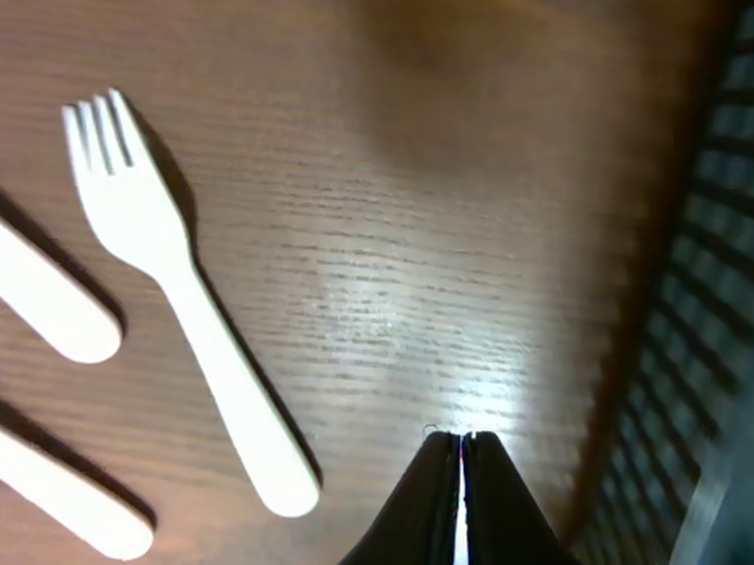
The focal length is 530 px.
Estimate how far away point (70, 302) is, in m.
0.176
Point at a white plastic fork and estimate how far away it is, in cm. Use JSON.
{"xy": [134, 219], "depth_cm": 16.5}
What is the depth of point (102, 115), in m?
0.160
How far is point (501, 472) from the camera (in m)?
0.074
